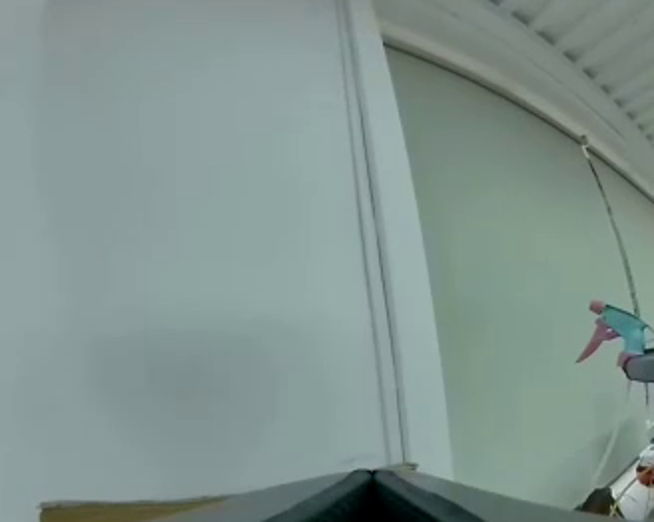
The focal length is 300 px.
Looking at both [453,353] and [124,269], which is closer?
[124,269]

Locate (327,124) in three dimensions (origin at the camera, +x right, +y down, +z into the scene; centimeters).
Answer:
(-0.2, -31.2, 67.9)

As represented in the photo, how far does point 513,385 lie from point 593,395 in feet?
1.79

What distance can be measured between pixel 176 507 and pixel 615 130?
2820 millimetres

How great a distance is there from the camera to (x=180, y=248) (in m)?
0.48

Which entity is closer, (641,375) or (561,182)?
(641,375)

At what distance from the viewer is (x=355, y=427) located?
1.482 ft

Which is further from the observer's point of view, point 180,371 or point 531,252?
point 531,252

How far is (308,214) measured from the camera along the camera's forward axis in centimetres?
57.7

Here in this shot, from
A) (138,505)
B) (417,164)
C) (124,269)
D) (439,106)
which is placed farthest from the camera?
(439,106)

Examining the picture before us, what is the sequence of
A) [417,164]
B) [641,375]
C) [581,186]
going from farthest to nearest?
[581,186] → [417,164] → [641,375]

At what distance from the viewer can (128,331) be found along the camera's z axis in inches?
16.20

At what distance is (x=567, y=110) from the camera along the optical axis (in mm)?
1404

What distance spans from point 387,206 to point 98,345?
1.845 ft

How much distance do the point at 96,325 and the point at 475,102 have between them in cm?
152.1

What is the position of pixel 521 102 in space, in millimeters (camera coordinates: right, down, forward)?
(983, -885, 1354)

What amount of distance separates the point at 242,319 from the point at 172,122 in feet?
1.36

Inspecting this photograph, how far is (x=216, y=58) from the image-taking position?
655 mm

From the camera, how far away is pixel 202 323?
44.9 cm

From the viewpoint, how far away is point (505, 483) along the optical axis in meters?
0.63

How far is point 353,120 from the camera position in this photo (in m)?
0.70

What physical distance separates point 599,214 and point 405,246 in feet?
5.11

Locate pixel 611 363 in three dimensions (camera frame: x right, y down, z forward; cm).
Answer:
(129.3, 41.3, 95.9)
